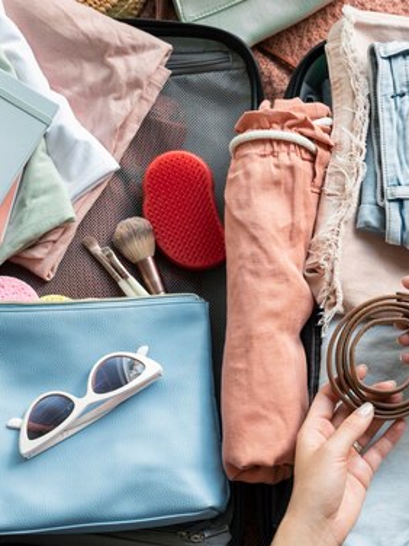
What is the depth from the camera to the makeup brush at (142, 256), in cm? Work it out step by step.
Edge pixels: (137, 216), (151, 294)
Actual size parallel to the image plane ≈ 8.8 cm
Size in the image = √((151 - 137)² + (294 - 216)²) = 79 px
Focal length ≈ 850 px
Depth = focal length × actual size / size in the image = 850 × 8.8 / 79 = 94.7 cm
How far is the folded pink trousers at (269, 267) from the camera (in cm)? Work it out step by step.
Edge pixels: (283, 98), (247, 481)
Actual size parallel to the image plane ≈ 39.2 cm
Size in the image = √((283 - 247)² + (481 - 98)²) = 385 px
Depth = focal length × actual size / size in the image = 850 × 39.2 / 385 = 86.5 cm
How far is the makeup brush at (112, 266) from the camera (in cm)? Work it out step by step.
Edge pixels: (88, 236), (140, 296)
Actual size parallel to the image plane ≈ 8.9 cm
Size in the image = √((140 - 88)² + (296 - 236)²) = 79 px
Depth = focal length × actual size / size in the image = 850 × 8.9 / 79 = 95.8 cm
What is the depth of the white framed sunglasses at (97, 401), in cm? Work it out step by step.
Edge pixels: (17, 450), (159, 363)
Actual size parallel to the image plane ≈ 16.8 cm
Size in the image = √((159 - 17)² + (450 - 363)²) = 167 px
Depth = focal length × actual size / size in the image = 850 × 16.8 / 167 = 85.5 cm
